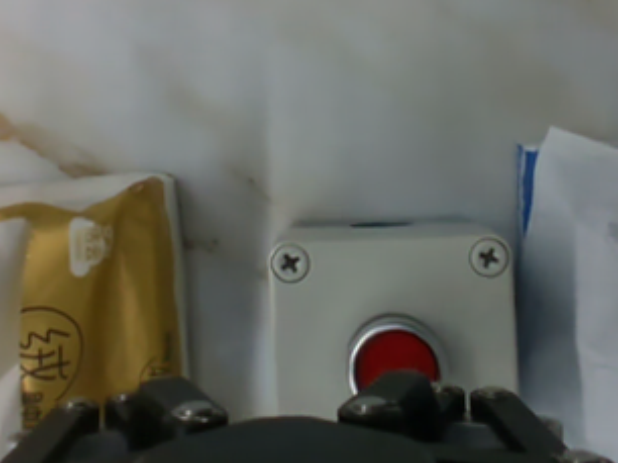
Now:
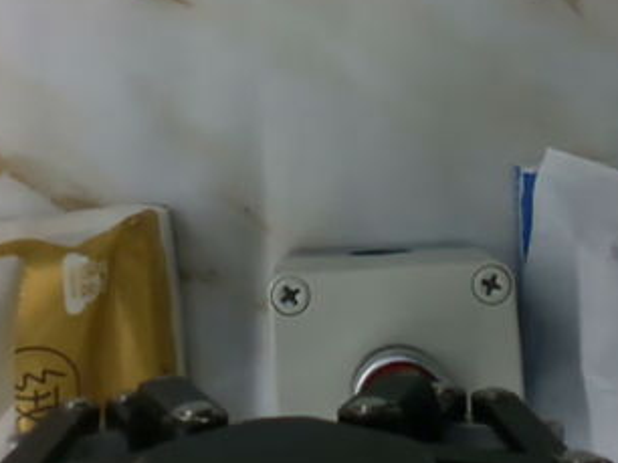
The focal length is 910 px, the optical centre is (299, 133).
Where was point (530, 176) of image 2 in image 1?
[531, 154]
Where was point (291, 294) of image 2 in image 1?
[291, 261]
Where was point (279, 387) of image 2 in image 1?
[277, 351]
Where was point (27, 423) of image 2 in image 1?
[31, 382]
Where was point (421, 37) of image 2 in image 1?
[427, 14]
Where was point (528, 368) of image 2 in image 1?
[522, 341]
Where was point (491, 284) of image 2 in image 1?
[489, 257]
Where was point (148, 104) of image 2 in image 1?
[156, 74]
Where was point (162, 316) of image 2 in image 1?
[165, 282]
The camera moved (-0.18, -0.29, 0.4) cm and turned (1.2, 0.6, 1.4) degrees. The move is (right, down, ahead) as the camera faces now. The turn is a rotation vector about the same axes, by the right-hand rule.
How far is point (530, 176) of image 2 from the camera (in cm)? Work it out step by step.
Match in image 1: (531, 154)
Lens distortion: small
Corrected for the turn = (531, 154) rotated by (-1.2, -0.6, -1.4) degrees = (522, 167)
Shift in y = 167 - 176 = -9 px, too small to triangulate
Depth by eye ~ 33.2 cm
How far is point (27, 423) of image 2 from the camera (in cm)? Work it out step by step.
Match in image 1: (31, 382)
Lens distortion: small
Corrected for the turn = (31, 382) rotated by (-1.2, -0.6, -1.4) degrees = (25, 410)
Shift in y = 410 - 423 = -13 px
Pixels from centre = 410 - 133 = 277 px
Depth = (focal length * move down - pixels from centre * move ahead) / shift = (910 * (-0.29) - 277 * 0.4) / (-13) = (-263.9 - 110.8) / (-13) = -374.7 / (-13) = 28.8 cm
